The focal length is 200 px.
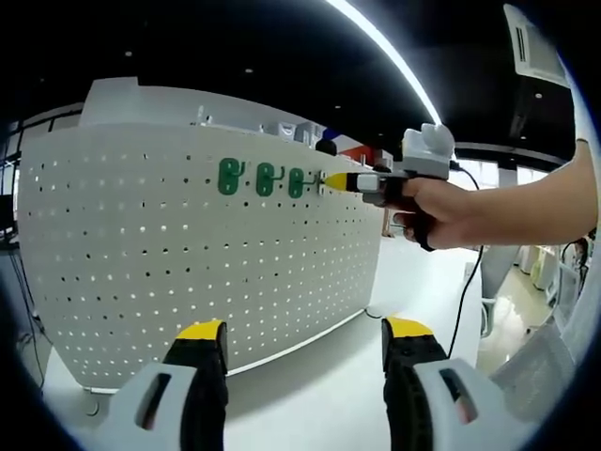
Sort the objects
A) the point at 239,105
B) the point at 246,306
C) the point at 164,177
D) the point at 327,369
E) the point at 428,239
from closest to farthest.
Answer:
the point at 164,177, the point at 428,239, the point at 246,306, the point at 327,369, the point at 239,105

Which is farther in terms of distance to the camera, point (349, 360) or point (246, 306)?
point (349, 360)

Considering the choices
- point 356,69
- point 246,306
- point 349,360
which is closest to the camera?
point 246,306

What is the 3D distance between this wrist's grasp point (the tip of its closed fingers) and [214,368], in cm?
7.0

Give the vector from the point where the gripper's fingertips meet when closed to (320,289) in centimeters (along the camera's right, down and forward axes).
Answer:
(3.6, 6.5, 24.2)

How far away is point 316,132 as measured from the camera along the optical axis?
2920 millimetres

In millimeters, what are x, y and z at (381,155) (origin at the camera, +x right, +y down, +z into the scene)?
(1907, -1791, 4320)

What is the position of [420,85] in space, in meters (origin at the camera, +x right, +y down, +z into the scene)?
(1.455, -1.781, 1.655)

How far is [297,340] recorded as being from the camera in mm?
351

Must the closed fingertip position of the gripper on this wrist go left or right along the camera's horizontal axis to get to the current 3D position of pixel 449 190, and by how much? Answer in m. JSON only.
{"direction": "right", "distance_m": 0.173}

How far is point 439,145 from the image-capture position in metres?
0.185

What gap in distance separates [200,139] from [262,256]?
17.2cm

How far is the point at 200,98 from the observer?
2.032 m

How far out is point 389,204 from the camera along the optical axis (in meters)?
0.261

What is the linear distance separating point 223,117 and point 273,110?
0.868 meters

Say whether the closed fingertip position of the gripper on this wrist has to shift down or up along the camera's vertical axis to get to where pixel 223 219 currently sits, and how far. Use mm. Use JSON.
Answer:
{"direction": "up", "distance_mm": 62}

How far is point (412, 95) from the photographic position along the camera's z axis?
2.256 metres

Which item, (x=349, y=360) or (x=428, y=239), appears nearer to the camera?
(x=428, y=239)

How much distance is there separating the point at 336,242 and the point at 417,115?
3.855 metres

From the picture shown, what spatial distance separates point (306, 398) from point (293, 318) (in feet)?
0.494

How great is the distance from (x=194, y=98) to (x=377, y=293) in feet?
9.799

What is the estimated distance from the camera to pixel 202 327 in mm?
90

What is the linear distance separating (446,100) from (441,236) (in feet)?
11.738

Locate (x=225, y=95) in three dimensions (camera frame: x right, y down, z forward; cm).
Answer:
(-112.4, -195.0, 225.2)

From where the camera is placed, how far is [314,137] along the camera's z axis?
282.4cm

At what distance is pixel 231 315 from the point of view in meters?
0.250

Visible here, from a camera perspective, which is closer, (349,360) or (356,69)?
(349,360)
